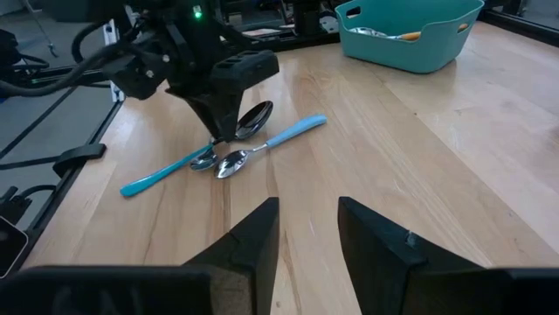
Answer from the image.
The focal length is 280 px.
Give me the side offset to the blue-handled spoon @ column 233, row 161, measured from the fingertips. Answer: 63 mm to the left
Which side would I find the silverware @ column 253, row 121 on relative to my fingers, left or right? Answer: left
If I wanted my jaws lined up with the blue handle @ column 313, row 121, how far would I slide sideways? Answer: 28 mm to the right
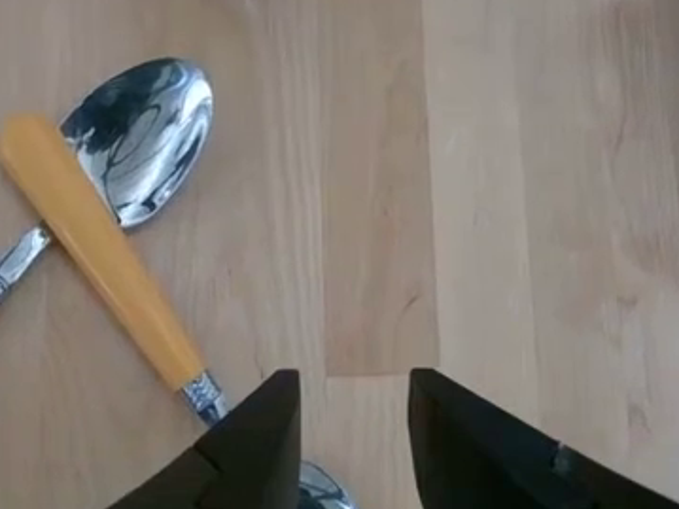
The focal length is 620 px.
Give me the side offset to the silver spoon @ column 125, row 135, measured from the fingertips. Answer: 63 mm to the left
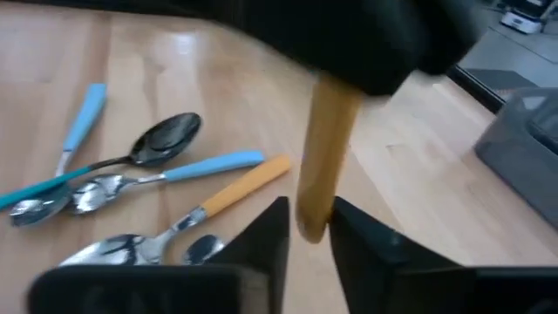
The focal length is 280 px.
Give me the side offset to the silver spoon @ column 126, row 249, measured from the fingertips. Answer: 103 mm to the left
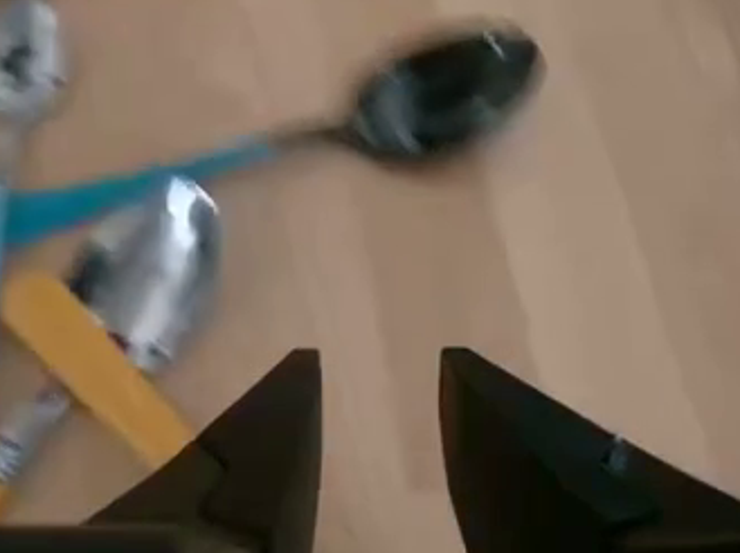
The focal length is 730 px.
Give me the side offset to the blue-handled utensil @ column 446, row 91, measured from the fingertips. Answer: 32 mm to the right
